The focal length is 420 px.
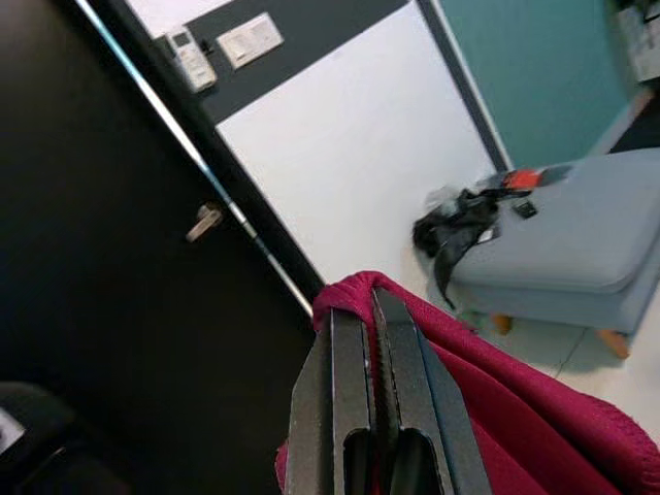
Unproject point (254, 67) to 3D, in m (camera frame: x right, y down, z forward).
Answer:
(-0.185, -0.428, 1.022)

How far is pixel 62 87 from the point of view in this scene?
38.57 inches

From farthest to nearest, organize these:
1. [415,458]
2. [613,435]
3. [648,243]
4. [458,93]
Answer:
[458,93] > [648,243] > [613,435] > [415,458]

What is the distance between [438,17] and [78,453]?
1.496m

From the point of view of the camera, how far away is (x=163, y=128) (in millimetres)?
1089

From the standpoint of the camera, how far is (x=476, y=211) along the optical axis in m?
1.173

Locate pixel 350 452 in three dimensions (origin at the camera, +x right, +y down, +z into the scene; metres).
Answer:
(0.003, 0.034, 0.067)

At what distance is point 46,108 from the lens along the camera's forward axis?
96.7cm

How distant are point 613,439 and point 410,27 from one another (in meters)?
1.359

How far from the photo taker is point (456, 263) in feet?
3.722

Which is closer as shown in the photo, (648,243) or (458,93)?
(648,243)

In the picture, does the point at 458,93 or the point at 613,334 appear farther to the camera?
the point at 458,93

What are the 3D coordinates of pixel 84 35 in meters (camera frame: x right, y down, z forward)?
(-0.582, -0.488, 0.985)

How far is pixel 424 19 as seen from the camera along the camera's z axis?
1271 mm

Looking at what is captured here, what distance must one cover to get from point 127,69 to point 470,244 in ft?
3.270

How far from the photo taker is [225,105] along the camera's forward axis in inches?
39.17

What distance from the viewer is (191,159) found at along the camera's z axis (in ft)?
3.700

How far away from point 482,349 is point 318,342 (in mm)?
49

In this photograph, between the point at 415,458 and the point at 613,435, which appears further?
the point at 613,435

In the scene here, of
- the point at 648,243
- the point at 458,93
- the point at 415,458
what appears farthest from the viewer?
the point at 458,93

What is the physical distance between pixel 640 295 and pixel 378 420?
1.113 m

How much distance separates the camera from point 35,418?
837mm

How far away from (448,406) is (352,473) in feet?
0.067
